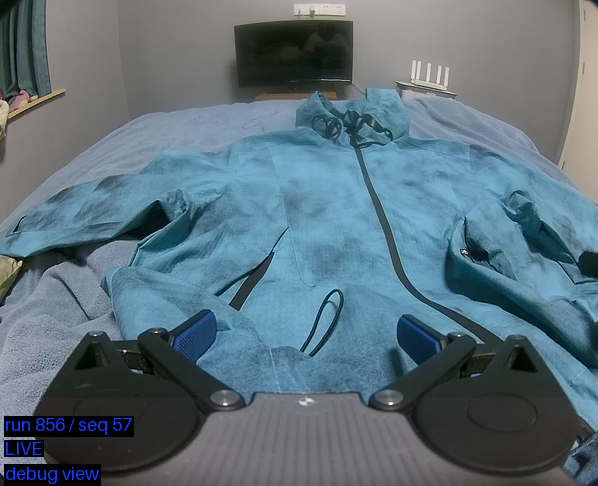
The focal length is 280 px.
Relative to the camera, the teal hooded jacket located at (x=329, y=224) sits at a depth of 39 centimeters.
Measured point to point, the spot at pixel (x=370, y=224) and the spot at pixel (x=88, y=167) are 79 centimeters apart.
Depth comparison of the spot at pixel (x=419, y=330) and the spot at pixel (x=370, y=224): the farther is the spot at pixel (x=370, y=224).
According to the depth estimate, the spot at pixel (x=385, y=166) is 54 centimeters from the camera.
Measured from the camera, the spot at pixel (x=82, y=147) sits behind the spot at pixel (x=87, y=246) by 123 centimeters.
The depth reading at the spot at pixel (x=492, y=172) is 49 centimeters.
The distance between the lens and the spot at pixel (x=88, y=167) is 61 centimeters.
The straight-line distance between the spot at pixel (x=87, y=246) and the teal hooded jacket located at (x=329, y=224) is 36 centimeters.
